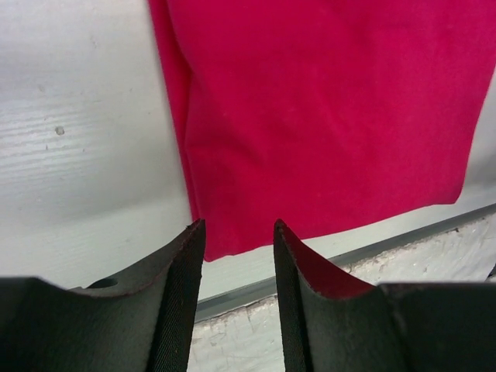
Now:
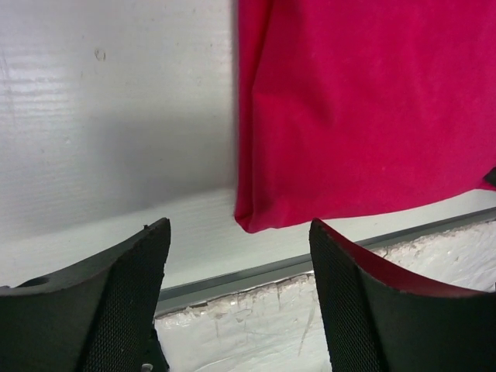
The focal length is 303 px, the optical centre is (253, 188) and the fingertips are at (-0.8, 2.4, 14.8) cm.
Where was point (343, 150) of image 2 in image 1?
[278, 184]
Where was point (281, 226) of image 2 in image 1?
[236, 253]
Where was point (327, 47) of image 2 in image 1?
[238, 106]
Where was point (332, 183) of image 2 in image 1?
[273, 212]
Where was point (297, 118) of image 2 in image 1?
[227, 162]
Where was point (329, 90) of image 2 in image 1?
[250, 138]
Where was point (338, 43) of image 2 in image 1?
[247, 102]
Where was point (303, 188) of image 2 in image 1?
[246, 219]
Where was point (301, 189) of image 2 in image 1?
[245, 220]
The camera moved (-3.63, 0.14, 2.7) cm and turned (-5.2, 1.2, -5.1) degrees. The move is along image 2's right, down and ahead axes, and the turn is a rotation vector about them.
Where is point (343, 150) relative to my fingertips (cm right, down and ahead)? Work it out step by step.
Same point in image 1: (278, 184)
Lens distortion: small
Corrected for the turn = (278, 184) rotated by (5.2, -1.2, 5.1) degrees = (273, 158)
Parallax in x = 273 − 343 = -70 px
Pixels from centre = 273 − 253 = 20 px
Depth = (focal length × move right − pixels from centre × move ahead) ÷ parallax = (303 × (-3.63) − 20 × 2.7) ÷ (-70) = (-1099.89 − 54) ÷ (-70) = -1153.89 ÷ (-70) = 16.5 cm
Right of the camera = (x − centre x) × depth ÷ focal length = (343 − 253) × 16.5 ÷ 303 = 4.9 cm
Down from the camera = (y − centre y) × depth ÷ focal length = (150 − 188) × 16.5 ÷ 303 = -2.1 cm
Offset = (right, down, depth) − fingertips = (4.9, -2.1, 16.5) − (-0.8, 2.4, 14.8) = (5.7, -4.5, 1.7) cm
Would closing now pinch that exact spot? no
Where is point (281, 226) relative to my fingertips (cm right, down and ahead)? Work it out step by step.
Same point in image 1: (236, 253)
Lens distortion: small
Corrected for the turn = (236, 253) rotated by (5.2, -1.2, 5.1) degrees = (226, 223)
Parallax in x = 226 − 281 = -55 px
Pixels from centre = 226 − 253 = -27 px
Depth = (focal length × move right − pixels from centre × move ahead) ÷ parallax = (303 × (-3.63) − (-27) × 2.7) ÷ (-55) = (-1099.89 − (-72.9)) ÷ (-55) = -1026.99 ÷ (-55) = 18.7 cm
Right of the camera = (x − centre x) × depth ÷ focal length = (281 − 253) × 18.7 ÷ 303 = 1.7 cm
Down from the camera = (y − centre y) × depth ÷ focal length = (226 − 188) × 18.7 ÷ 303 = 2.3 cm
Offset = (right, down, depth) − fingertips = (1.7, 2.3, 18.7) − (-0.8, 2.4, 14.8) = (2.5, -0.1, 3.9) cm
Would closing now pinch that exact spot? no
